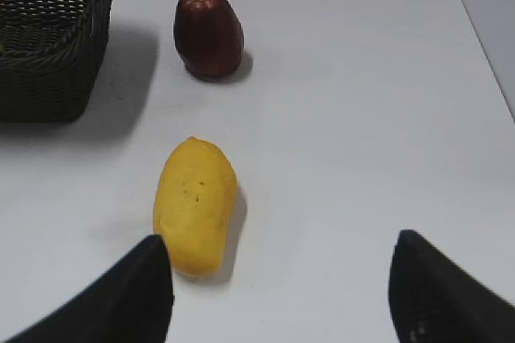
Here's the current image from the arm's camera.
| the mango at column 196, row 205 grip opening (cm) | 6 |
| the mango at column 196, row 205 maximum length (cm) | 11 |
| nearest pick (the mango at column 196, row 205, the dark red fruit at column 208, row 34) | mango |
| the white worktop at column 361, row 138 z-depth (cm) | 46 |
